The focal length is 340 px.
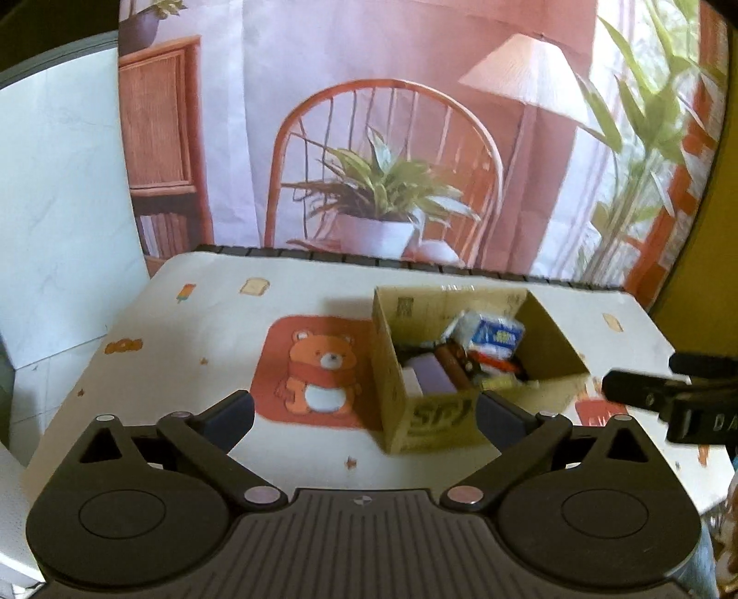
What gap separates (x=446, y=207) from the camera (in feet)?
1.88

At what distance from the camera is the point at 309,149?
20.53 inches

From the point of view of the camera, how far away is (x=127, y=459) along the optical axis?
0.06 metres

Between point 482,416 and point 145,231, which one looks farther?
point 145,231

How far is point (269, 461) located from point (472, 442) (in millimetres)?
206

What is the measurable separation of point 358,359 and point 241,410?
30.7 cm

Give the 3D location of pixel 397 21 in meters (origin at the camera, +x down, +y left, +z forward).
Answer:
(-0.428, -0.046, 0.372)

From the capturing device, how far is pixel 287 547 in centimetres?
4.4

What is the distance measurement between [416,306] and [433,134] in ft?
0.97

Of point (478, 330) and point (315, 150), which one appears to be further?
point (315, 150)

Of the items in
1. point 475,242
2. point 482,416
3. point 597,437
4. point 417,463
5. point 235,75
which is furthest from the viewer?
point 475,242

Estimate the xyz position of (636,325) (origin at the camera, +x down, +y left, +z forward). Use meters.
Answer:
(0.030, -0.542, 0.530)

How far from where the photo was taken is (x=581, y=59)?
359 mm

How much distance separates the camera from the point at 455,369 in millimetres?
374

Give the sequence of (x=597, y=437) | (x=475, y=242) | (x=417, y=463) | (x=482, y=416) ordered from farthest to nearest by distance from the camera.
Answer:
1. (x=475, y=242)
2. (x=417, y=463)
3. (x=482, y=416)
4. (x=597, y=437)

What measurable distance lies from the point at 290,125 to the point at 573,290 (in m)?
0.62

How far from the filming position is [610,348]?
0.48 metres

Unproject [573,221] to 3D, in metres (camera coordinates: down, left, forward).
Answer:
(-0.172, -0.399, 0.559)

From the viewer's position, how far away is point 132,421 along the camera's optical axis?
0.998 feet

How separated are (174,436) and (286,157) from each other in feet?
1.79

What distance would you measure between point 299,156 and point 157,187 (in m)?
0.30

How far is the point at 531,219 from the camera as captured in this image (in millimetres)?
568

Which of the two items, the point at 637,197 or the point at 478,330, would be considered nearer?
the point at 478,330
